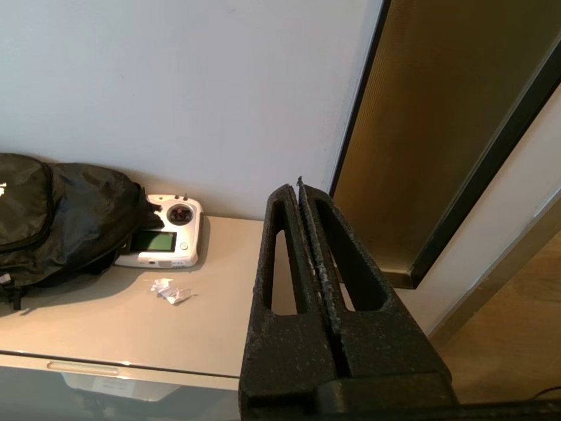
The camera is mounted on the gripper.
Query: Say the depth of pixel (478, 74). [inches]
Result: Close to 25.3 in.
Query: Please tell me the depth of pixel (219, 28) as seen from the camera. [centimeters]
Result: Looks like 56.5 cm.
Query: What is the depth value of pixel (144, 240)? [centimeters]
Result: Roughly 74.9 cm.
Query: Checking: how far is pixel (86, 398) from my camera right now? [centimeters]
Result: Maybe 71.6 cm.
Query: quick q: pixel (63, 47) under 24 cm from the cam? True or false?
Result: False
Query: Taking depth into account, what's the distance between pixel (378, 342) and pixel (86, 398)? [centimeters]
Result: The distance is about 83.3 cm.
